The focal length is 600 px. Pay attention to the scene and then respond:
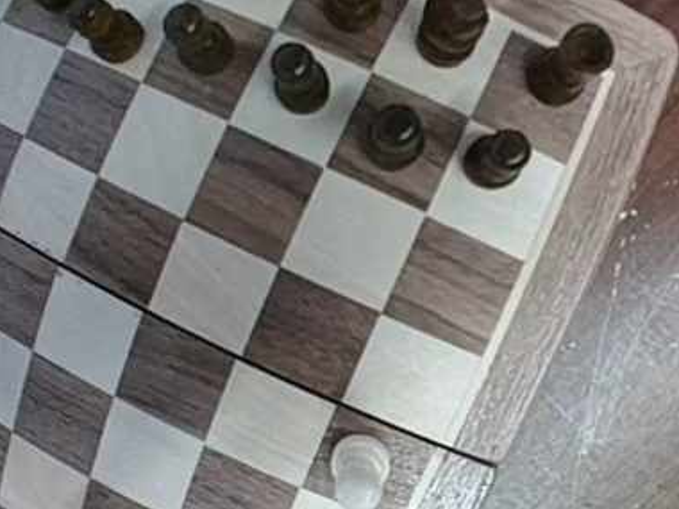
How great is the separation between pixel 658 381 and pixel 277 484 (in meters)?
0.131

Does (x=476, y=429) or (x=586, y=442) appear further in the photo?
(x=586, y=442)

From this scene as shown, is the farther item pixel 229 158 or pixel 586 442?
pixel 586 442

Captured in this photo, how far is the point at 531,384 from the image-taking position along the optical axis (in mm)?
162

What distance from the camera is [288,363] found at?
0.166 meters

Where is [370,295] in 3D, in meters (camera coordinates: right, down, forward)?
(0.009, 0.011, 0.164)

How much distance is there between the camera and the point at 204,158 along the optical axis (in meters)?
0.166

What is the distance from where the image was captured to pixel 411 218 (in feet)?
0.535

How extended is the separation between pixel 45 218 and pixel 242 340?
7.1cm

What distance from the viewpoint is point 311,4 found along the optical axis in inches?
6.47

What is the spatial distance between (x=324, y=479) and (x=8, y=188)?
0.428 feet

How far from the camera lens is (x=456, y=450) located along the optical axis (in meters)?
0.165

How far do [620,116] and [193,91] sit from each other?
0.124 meters

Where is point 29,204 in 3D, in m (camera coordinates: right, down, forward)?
(-0.096, -0.015, 0.170)

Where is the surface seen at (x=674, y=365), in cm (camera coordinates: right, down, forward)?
(11.5, 4.0, 18.4)

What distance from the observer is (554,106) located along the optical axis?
160mm

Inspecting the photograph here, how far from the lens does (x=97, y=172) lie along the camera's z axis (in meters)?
0.169

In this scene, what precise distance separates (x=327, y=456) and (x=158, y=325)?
0.061 m

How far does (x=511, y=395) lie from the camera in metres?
0.162

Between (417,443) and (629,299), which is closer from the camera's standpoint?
(417,443)

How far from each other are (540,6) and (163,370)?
0.502 feet
